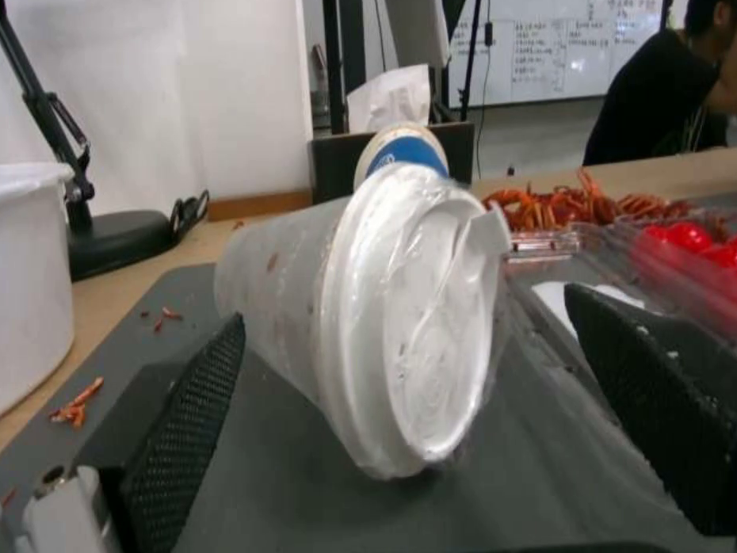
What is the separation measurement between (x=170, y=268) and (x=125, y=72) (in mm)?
300

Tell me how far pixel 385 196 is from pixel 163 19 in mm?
570

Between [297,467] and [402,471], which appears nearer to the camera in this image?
[402,471]

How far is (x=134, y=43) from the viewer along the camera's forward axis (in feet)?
1.775

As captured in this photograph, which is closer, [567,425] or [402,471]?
[402,471]

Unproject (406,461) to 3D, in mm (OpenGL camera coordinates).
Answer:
(12, -44, -122)

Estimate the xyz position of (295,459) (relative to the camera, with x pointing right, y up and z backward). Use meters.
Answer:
(-0.031, -0.059, -0.165)

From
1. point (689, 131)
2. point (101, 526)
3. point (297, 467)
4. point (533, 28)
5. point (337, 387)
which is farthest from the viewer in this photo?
point (533, 28)

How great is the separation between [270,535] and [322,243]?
8.0 centimetres

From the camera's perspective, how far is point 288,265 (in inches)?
5.87

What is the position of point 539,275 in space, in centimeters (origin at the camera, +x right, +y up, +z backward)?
(11.4, 0.1, -25.7)

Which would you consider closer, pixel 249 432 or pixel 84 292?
pixel 249 432

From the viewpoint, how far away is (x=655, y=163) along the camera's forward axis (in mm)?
661

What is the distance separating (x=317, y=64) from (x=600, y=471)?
259.1cm

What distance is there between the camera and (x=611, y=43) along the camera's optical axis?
2505 mm

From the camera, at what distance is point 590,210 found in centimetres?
33.7

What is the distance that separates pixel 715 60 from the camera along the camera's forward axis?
1396mm

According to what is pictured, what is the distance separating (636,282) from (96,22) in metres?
0.673

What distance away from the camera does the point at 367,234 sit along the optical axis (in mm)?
116

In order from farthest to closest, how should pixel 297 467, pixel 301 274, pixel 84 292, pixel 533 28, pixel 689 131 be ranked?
pixel 533 28 > pixel 689 131 > pixel 84 292 > pixel 297 467 > pixel 301 274

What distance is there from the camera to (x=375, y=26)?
7.618ft

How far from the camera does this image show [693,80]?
1.421 m

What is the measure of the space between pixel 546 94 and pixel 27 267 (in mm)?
2831
